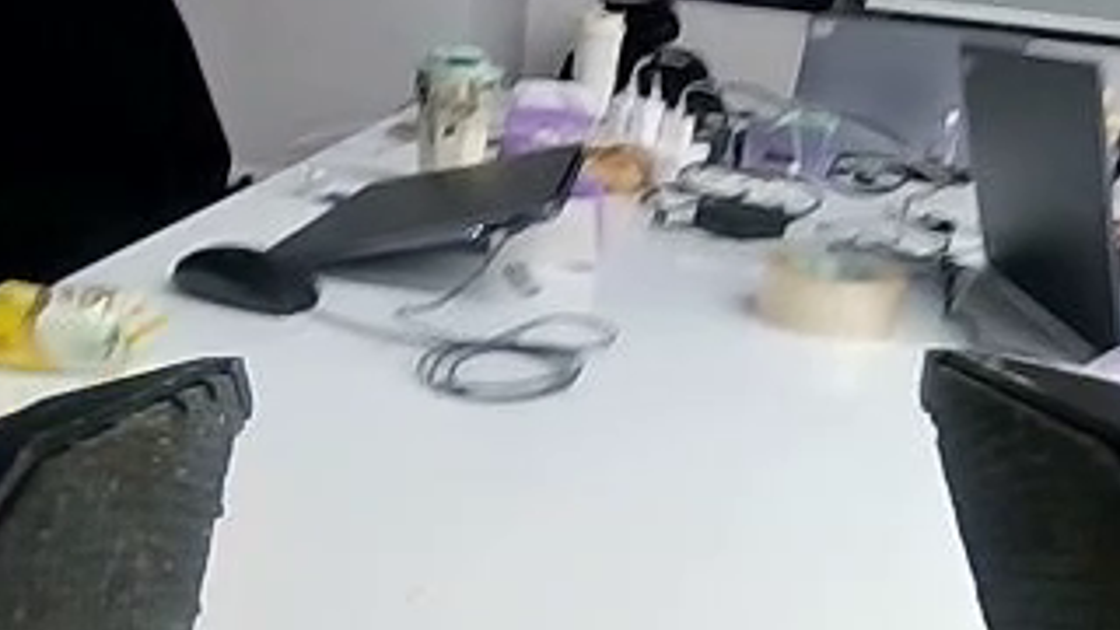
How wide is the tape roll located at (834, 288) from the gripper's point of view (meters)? The tape roll located at (834, 288): about 0.106 m.
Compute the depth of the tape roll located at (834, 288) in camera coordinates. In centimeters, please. The camera is 79.0 cm from the tape roll located at (834, 288).
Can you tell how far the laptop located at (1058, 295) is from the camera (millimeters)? It's about 890 mm away.
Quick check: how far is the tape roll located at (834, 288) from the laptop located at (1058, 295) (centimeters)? Best guess: 23.5 cm.
